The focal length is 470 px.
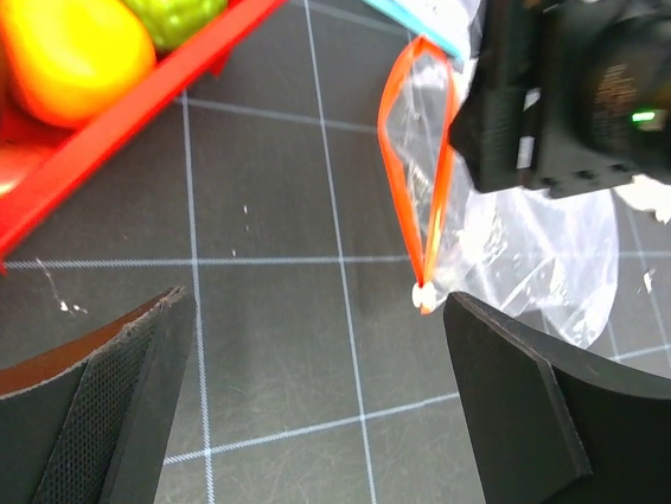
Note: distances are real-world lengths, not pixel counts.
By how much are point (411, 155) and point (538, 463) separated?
323 mm

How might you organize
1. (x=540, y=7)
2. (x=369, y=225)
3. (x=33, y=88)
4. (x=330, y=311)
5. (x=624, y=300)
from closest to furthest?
(x=540, y=7) < (x=33, y=88) < (x=330, y=311) < (x=369, y=225) < (x=624, y=300)

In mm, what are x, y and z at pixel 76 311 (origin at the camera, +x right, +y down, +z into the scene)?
(-135, 31, 239)

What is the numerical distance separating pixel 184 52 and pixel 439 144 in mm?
250

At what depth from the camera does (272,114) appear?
0.333 metres

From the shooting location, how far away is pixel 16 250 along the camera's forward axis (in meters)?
0.232

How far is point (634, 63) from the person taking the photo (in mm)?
160

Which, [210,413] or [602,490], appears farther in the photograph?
[210,413]

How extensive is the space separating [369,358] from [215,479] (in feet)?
0.407

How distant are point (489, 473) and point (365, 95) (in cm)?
32.8

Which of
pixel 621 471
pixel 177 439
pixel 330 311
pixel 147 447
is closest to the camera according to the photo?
pixel 621 471

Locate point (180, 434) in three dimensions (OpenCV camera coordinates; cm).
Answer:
(-8.4, 9.9, 25.0)

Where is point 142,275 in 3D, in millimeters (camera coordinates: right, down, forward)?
(-109, 13, 260)

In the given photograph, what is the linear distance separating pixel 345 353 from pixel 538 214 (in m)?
0.261

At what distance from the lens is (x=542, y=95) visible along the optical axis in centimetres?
19.1

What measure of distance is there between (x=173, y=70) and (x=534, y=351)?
19.8cm

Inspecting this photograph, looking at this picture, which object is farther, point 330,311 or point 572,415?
point 330,311

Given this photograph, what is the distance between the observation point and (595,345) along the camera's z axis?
460 millimetres

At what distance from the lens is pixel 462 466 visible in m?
0.341

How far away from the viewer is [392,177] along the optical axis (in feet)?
1.159

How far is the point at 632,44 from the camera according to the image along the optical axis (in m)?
0.164

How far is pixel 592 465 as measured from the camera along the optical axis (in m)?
0.071

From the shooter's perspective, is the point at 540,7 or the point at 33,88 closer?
the point at 540,7
